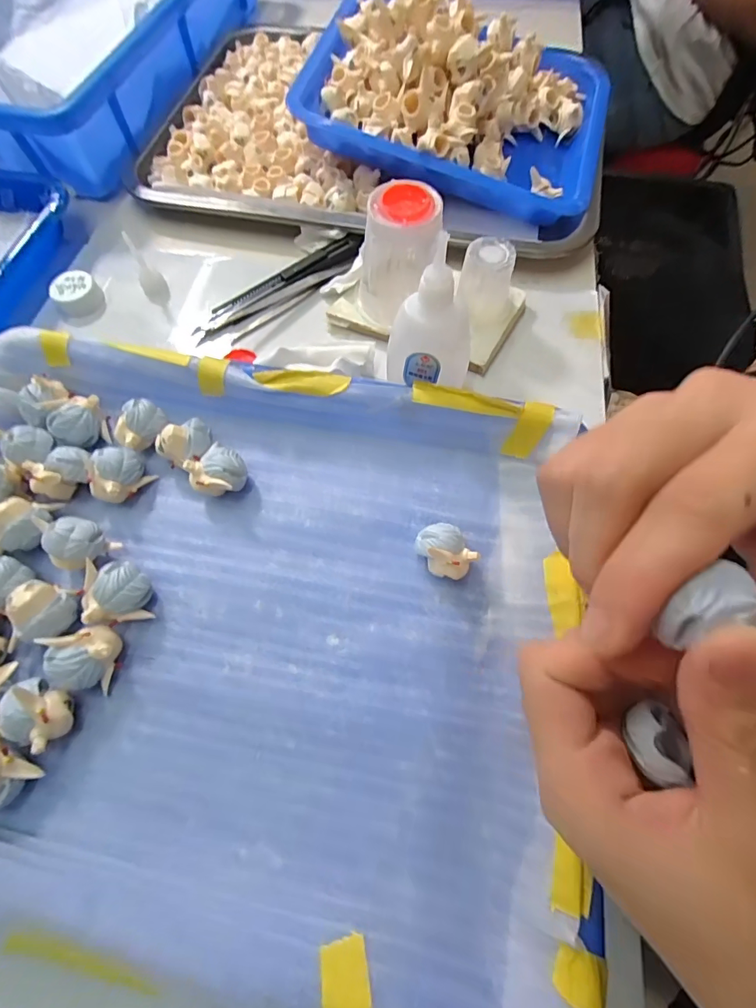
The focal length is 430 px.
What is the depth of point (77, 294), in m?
0.29
